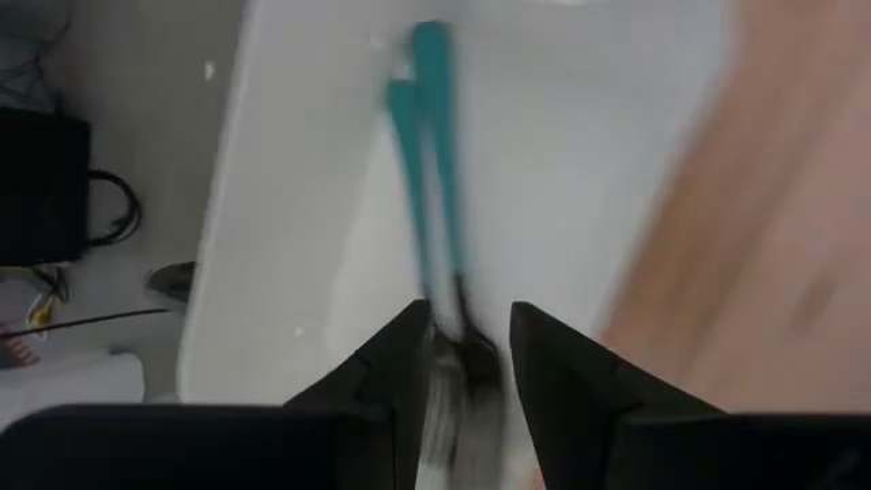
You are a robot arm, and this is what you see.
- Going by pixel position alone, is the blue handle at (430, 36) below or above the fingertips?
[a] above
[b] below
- a
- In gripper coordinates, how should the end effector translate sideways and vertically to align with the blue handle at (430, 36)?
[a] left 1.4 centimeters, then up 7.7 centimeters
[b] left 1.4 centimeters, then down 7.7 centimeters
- a
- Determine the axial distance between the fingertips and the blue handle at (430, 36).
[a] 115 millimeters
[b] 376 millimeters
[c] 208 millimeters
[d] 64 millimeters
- a
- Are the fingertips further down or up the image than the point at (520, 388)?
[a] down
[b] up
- b
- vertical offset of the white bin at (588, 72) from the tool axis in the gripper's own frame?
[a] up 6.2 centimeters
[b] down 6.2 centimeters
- a
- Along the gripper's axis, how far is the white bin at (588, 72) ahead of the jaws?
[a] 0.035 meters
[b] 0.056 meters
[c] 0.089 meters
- c
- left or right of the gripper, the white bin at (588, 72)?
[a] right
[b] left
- a
